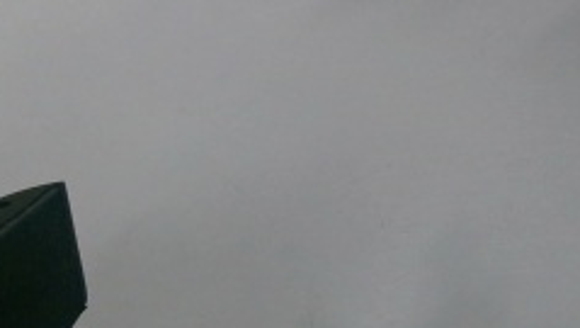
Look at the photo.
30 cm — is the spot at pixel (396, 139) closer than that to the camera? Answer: yes
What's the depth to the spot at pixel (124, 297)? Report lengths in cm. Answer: about 15.6 cm
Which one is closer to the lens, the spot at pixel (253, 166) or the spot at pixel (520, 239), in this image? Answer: the spot at pixel (520, 239)
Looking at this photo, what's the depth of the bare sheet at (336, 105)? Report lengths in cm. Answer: about 20.8 cm
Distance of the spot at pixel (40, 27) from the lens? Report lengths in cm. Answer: about 26.6 cm
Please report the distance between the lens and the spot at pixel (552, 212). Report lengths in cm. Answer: about 16.4 cm
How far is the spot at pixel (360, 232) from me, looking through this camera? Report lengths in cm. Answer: about 16.5 cm
